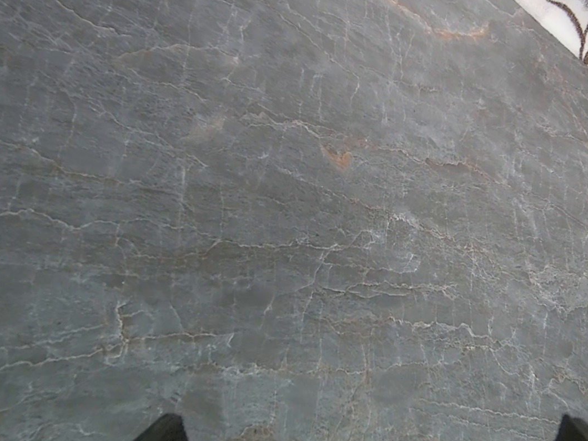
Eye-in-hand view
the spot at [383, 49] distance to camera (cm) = 27
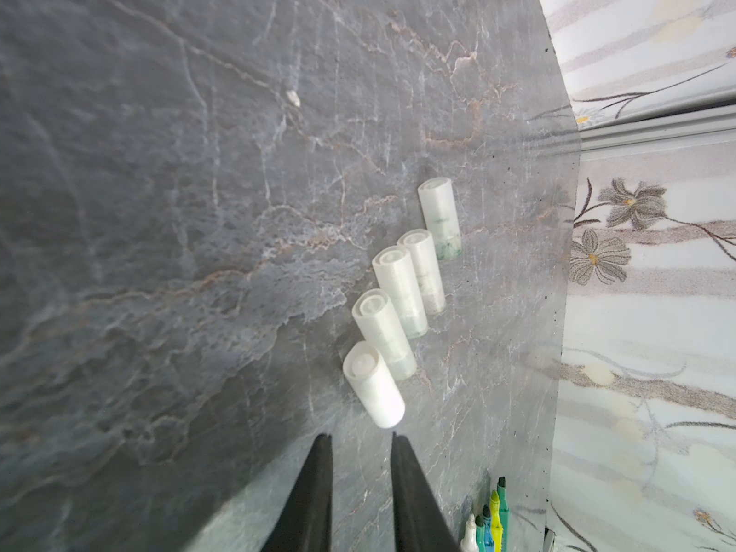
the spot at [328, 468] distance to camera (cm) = 8
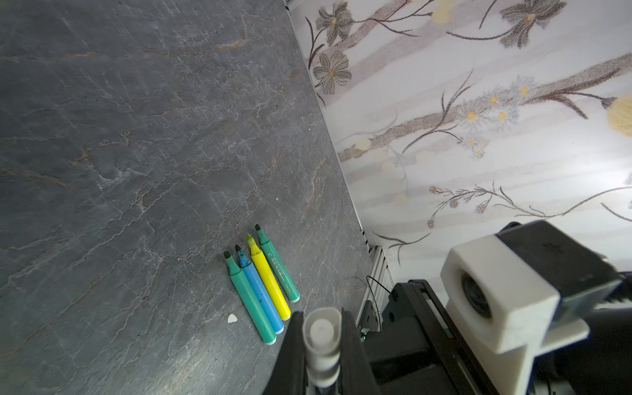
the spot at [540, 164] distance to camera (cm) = 50
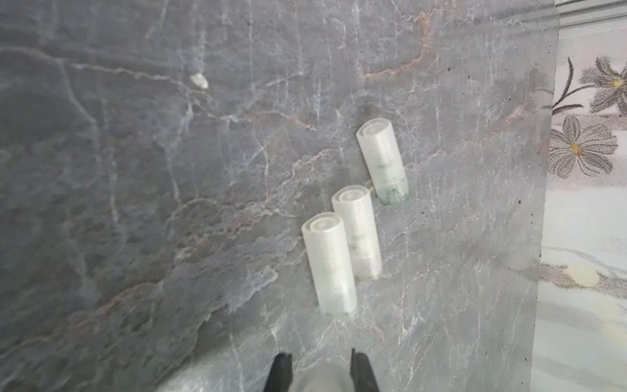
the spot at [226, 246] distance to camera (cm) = 10
